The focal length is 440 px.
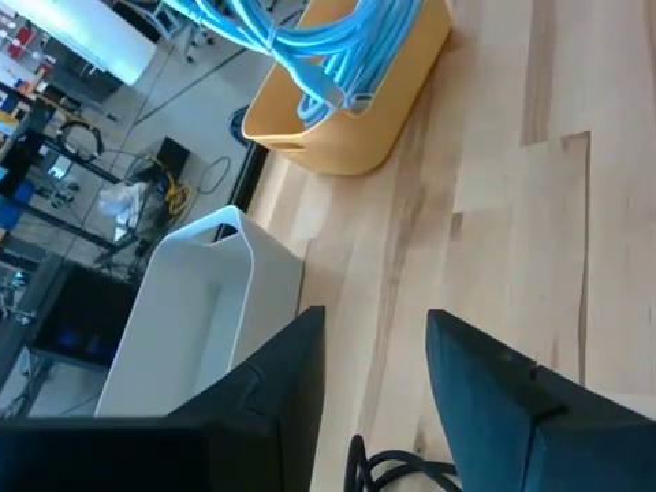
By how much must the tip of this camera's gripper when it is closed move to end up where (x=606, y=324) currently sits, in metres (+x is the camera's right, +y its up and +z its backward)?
(0.122, -0.018, -0.100)

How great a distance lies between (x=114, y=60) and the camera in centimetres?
443.4

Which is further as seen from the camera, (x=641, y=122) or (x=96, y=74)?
(x=96, y=74)

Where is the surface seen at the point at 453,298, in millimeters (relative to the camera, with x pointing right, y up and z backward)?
(78, -33, -276)

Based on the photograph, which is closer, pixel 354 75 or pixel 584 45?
pixel 584 45

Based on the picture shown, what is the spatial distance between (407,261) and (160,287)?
23.7cm

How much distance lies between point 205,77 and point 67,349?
2.495 meters

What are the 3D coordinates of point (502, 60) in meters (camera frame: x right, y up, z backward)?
(0.134, 0.143, -0.338)

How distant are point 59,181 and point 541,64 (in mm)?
4496

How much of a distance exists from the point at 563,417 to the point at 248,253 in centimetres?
37.0

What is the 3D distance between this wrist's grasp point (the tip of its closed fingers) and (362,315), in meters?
0.215

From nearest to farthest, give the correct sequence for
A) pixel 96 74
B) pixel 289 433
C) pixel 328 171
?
1. pixel 289 433
2. pixel 328 171
3. pixel 96 74

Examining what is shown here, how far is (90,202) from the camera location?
11.545 feet

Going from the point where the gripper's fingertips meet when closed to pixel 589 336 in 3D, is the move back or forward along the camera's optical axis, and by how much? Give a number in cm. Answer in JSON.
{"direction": "forward", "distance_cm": 10.3}

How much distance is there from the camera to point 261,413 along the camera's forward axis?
0.194ft

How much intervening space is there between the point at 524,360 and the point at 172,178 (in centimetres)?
317.5

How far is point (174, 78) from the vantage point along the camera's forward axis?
431.7cm

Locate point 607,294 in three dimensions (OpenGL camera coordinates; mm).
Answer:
(138, -24, -215)

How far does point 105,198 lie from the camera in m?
3.041

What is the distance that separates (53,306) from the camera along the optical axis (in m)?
2.209

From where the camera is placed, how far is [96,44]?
4292 mm

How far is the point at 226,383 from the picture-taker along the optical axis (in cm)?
6.9

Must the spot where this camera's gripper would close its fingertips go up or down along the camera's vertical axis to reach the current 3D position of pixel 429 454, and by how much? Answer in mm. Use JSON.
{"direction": "down", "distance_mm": 95}

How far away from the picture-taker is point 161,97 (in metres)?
4.247

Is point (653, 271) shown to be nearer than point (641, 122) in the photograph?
Yes

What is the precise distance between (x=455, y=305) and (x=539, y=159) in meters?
0.107

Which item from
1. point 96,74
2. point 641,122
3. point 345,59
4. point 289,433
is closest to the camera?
point 289,433
